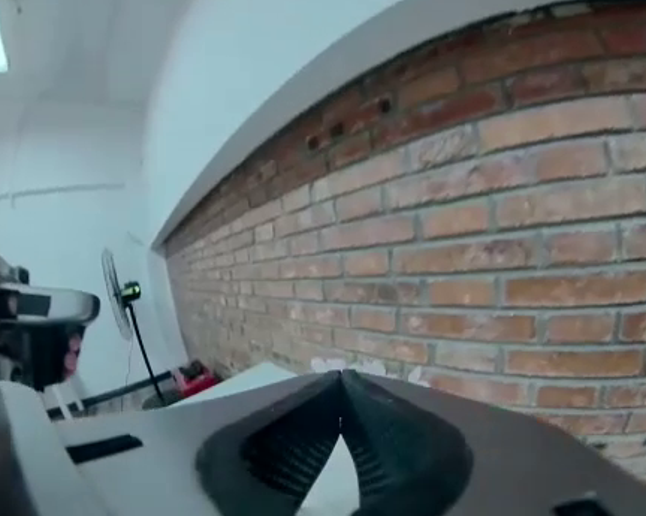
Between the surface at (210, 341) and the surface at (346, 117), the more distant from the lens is the surface at (210, 341).
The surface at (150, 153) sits 153.9 cm from the camera.
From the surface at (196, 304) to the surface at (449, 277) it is 152.0 cm.
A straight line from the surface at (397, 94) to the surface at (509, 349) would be 47.6 cm long.
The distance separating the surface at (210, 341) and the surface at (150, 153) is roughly 156.2 cm.
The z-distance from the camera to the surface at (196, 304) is 140.2 cm.
